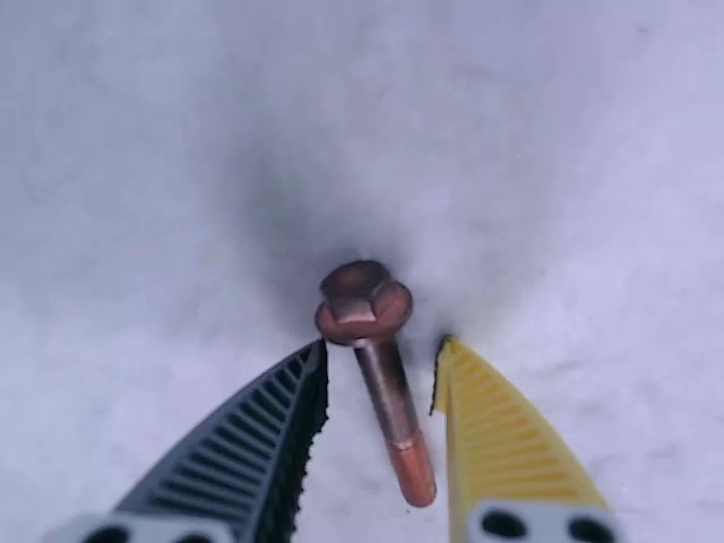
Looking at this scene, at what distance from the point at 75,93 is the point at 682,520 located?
181mm

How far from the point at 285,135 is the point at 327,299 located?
3.4 cm

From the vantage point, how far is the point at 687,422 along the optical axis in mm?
125

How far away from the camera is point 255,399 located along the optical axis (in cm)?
10.3

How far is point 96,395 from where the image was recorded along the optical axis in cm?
13.3

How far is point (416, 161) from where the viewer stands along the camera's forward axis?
102 mm

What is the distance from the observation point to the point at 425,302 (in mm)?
116

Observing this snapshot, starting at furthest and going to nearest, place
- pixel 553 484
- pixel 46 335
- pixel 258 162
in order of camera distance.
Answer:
pixel 46 335 > pixel 258 162 > pixel 553 484

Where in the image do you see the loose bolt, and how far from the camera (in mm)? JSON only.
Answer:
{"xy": [381, 390], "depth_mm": 113}

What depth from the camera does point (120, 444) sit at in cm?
14.0

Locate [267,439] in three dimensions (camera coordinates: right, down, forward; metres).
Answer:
(-0.017, 0.030, 0.092)

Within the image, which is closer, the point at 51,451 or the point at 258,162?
the point at 258,162

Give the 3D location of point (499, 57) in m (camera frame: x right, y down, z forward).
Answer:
(0.025, -0.039, 0.093)

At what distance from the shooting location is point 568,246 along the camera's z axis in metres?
0.108

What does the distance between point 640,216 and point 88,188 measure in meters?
0.115

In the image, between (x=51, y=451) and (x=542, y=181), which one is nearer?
(x=542, y=181)

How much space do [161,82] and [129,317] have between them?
56mm

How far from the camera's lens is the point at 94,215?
11.2 centimetres
